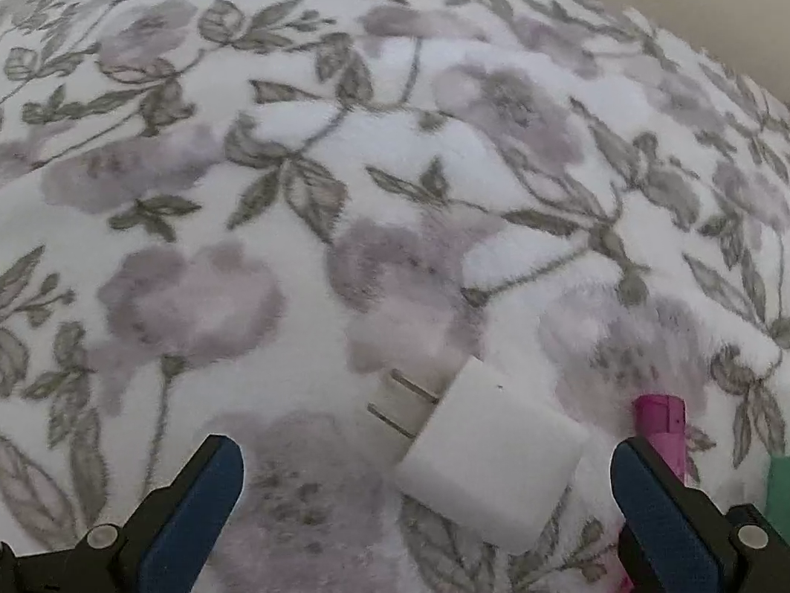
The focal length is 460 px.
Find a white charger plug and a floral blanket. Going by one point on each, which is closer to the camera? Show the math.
White charger plug: pixel (490, 475), depth ≈ 11.0 cm
Floral blanket: pixel (248, 263), depth ≈ 14.8 cm
Comparison: 11.0 < 14.8
Closer: white charger plug
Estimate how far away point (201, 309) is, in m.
0.14
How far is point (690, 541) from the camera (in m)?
0.07
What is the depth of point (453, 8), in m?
0.22
